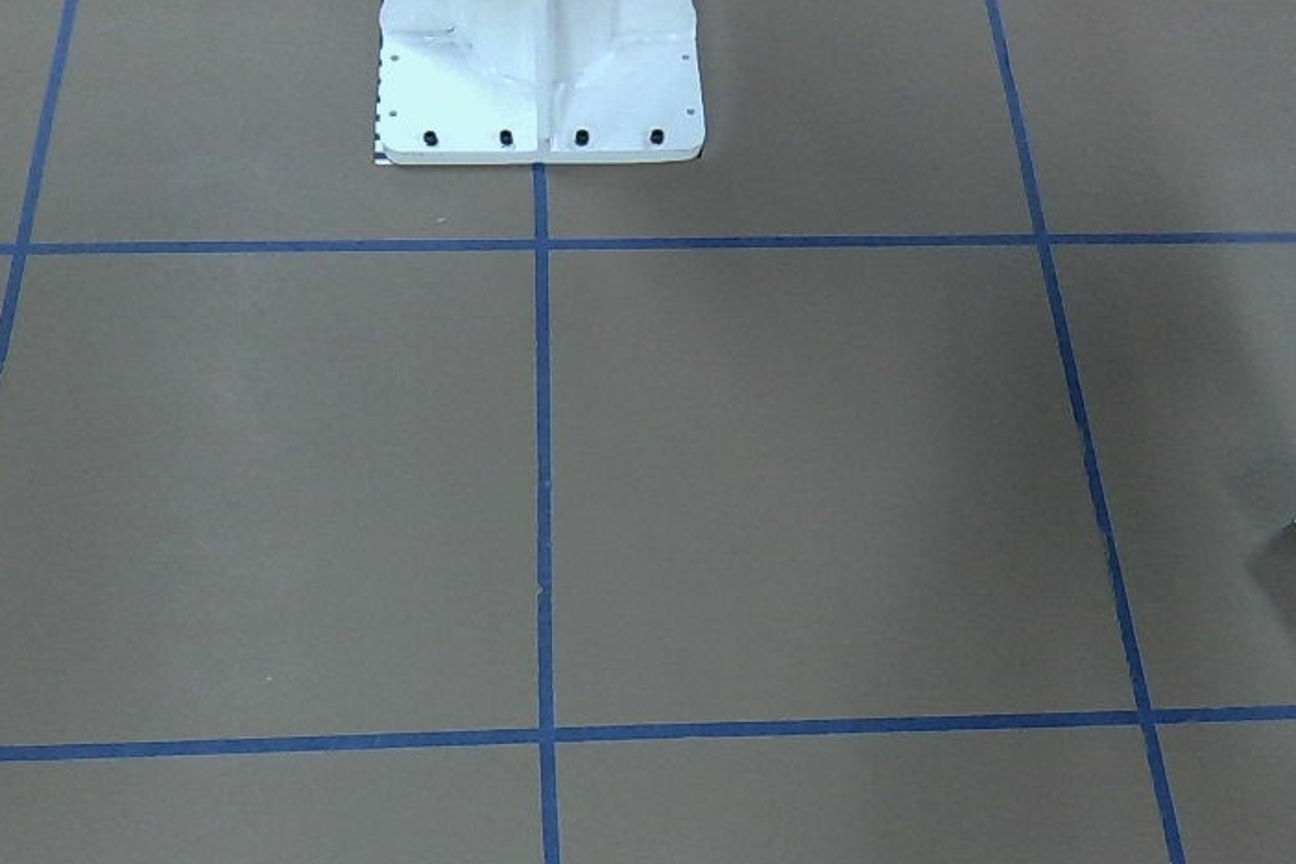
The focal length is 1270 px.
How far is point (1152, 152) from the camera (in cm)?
106.4
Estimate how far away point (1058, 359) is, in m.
0.973
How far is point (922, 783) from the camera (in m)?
0.832
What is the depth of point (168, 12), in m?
1.070
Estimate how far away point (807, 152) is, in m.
1.048
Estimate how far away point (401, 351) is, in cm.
95.1
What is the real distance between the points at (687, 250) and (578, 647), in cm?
34.7
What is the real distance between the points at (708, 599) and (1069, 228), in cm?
44.4
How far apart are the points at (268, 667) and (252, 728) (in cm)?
4.2
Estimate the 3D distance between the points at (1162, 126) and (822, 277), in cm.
33.9
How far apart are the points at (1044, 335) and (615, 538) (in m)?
0.376
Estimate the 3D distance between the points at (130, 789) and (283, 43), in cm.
63.6
